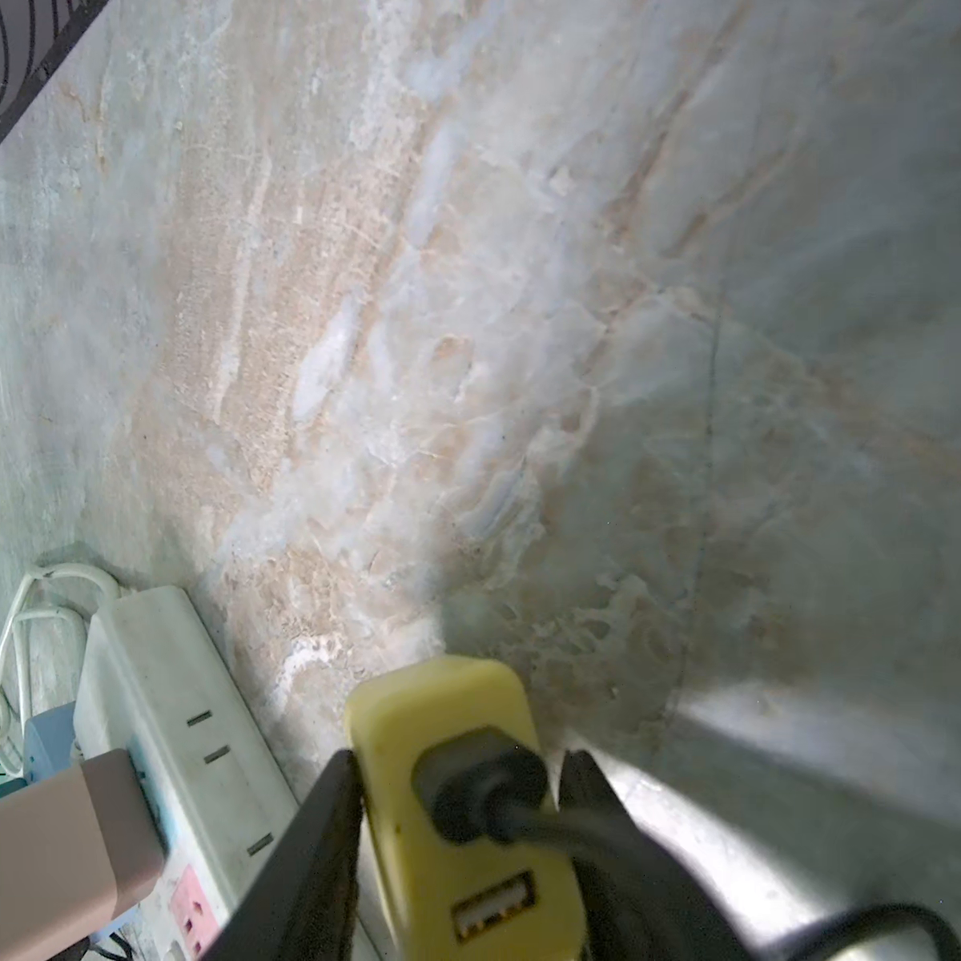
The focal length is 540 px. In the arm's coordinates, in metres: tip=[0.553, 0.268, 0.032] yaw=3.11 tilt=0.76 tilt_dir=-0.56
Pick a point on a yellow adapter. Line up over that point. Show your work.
Yellow adapter: pixel (450, 838)
Spot straight below the gripper: (452, 782)
Offset right in the picture ≈ 0.014 m
Offset up in the picture ≈ 0.006 m, after correcting for the viewing angle (in raw pixels, the point is below the landing spot)
Picture right, in the arm's axes = (cos(yaw), sin(yaw)) = (cos(3.11), sin(3.11)) = (-1.000, 0.032)
Picture up, in the arm's axes = (-sin(yaw), cos(yaw)) = (-0.032, -1.000)
Move = offset right × picture right + offset up × picture up = 0.014 × (-1.000, 0.032) + 0.006 × (-0.032, -1.000) = (-0.014, -0.006) m
Target = tip + move = (0.553, 0.268) + (-0.014, -0.006) = (0.539, 0.262) m
Distance to move = √((-0.014)² + (-0.006)²) = 0.015 m
Already lined up (within 0.02 m)? 0.015 < 0.02, so yes
